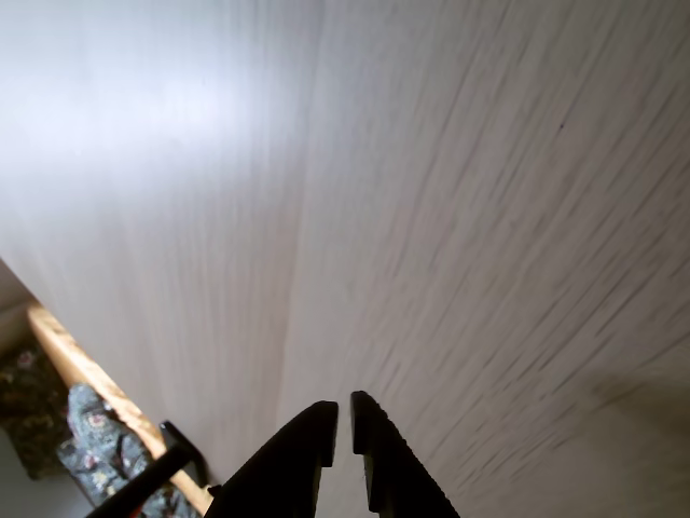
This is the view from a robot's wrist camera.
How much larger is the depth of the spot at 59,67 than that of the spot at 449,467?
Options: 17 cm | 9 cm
9 cm
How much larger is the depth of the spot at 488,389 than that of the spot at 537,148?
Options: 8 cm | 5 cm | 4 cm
5 cm
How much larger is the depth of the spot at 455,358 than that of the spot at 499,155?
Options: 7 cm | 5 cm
5 cm
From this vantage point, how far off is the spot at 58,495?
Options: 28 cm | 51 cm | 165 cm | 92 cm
165 cm
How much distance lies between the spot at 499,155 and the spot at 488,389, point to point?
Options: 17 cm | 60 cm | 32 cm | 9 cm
9 cm
